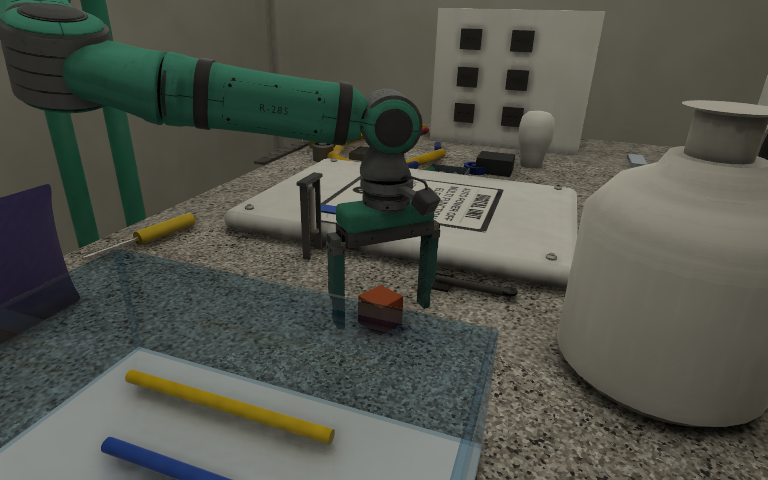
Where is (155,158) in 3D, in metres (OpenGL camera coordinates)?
(-1.221, 0.435, -2.602)

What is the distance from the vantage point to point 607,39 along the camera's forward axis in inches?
108.30

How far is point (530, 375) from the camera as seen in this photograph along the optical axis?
657mm

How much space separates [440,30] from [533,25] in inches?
12.86

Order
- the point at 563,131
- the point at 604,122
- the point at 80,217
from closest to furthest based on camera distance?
1. the point at 80,217
2. the point at 563,131
3. the point at 604,122

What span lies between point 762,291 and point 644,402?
17.7 cm

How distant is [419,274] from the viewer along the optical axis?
2.425ft

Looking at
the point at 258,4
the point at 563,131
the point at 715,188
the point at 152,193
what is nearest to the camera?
the point at 715,188

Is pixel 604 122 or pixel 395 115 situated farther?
pixel 604 122

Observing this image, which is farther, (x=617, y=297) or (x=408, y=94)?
(x=408, y=94)

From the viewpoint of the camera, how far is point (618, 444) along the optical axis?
55.3cm

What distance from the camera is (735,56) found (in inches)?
101.78

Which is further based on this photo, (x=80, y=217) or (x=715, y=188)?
(x=80, y=217)

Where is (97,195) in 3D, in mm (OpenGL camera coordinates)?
(-1354, 210, -2301)

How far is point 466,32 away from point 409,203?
1323 mm

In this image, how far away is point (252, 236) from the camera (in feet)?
3.44

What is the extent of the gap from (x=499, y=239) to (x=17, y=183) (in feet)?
6.46

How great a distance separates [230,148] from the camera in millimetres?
3193

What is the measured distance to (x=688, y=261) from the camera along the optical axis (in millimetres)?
492

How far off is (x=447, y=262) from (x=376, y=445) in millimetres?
445

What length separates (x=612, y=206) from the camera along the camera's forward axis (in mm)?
569

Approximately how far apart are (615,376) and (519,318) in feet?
0.70

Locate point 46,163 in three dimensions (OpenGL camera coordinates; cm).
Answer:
(-141.6, 32.1, -204.3)
